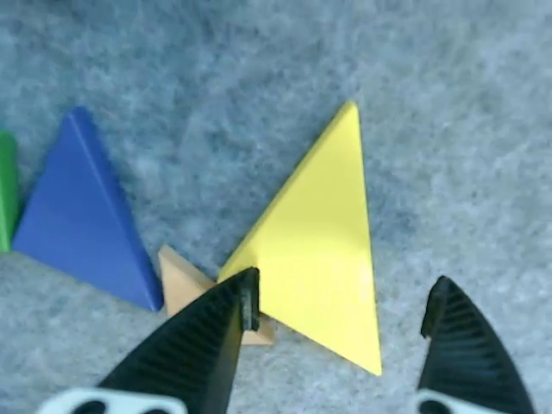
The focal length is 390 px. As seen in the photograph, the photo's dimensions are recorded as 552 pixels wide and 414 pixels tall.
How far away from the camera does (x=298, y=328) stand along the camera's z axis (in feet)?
0.419

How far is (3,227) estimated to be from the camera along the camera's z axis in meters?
0.112

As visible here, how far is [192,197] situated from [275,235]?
2.8cm

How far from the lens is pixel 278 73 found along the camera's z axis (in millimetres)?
106

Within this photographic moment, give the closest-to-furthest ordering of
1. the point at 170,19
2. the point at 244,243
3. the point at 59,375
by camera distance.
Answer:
1. the point at 170,19
2. the point at 244,243
3. the point at 59,375

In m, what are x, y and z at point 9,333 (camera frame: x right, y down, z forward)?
(-0.096, 0.044, 0.136)

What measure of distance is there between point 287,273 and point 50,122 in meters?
0.082

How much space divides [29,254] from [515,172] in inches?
5.79

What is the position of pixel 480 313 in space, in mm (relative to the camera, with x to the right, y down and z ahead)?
(48, 26, 97)

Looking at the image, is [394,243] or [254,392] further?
[254,392]

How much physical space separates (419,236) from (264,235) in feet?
0.164

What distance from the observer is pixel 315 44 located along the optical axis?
104mm

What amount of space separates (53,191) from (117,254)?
0.025 m

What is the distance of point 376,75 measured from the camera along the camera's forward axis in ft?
0.351

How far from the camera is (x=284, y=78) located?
0.107m

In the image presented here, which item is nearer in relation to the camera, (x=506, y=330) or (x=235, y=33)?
(x=235, y=33)

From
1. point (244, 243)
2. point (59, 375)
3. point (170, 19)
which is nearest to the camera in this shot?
point (170, 19)

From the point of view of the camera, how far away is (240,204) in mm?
120

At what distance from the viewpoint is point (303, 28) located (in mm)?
103

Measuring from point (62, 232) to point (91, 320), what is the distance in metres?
0.040

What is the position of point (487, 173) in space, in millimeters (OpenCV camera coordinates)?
(61, -10, 118)

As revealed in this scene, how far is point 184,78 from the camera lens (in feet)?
0.350

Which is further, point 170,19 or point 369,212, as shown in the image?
point 369,212
